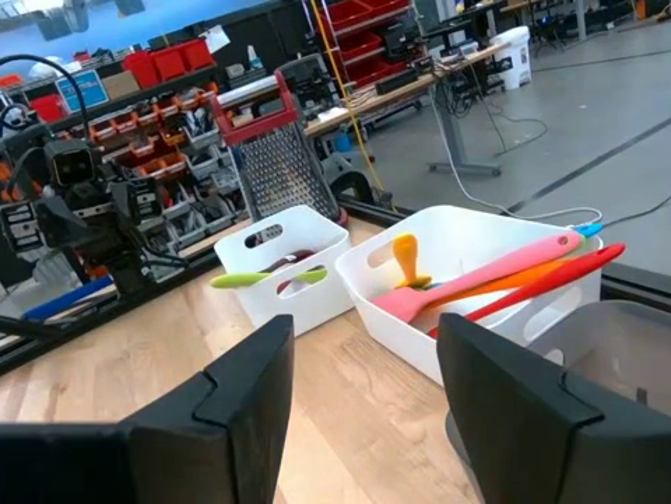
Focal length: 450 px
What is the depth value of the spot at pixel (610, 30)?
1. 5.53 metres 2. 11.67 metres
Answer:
1. 5.53 metres
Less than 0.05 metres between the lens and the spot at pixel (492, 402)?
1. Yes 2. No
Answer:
2. No
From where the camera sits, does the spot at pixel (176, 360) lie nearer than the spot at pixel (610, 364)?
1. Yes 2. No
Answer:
2. No
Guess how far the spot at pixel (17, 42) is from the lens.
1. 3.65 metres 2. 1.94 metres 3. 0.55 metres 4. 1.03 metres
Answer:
1. 3.65 metres
